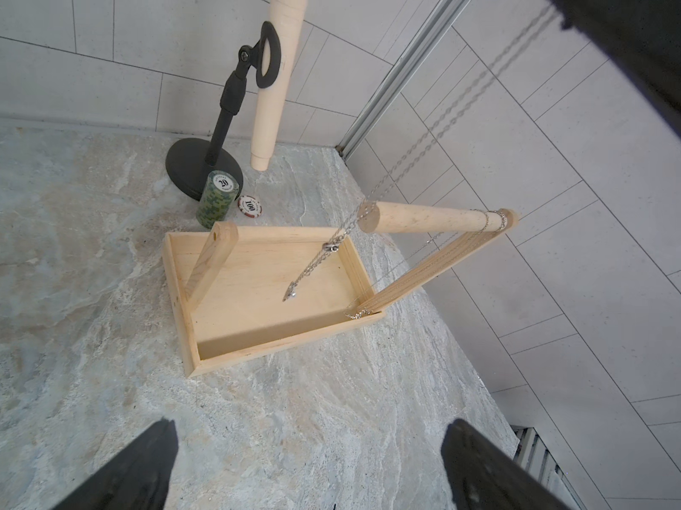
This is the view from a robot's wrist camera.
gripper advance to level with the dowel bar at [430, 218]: 0.130 m
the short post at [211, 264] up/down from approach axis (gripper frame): Down: 0.022 m
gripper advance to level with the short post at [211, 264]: 0.161 m
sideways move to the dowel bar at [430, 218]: Right: 0.085 m
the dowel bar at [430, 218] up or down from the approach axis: Up
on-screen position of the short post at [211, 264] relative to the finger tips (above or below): Above
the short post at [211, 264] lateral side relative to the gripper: Left
